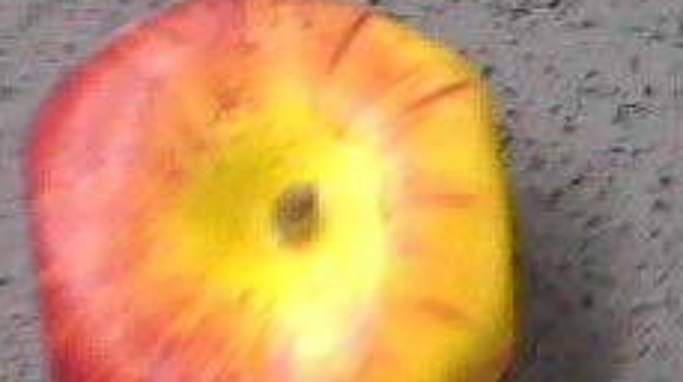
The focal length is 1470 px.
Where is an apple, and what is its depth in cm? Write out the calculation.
Location: (272, 267)
Edges: (37, 270), (507, 213)
Apparent size = √((507 − 37)² + (270 − 213)²) = 473 px
True size ≈ 5.9 cm
Depth = focal length × true size / apparent size = 1470 × 5.9 / 473 = 18.3 cm
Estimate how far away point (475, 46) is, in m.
0.26
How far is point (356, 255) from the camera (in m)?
0.18
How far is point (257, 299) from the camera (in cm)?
18.4
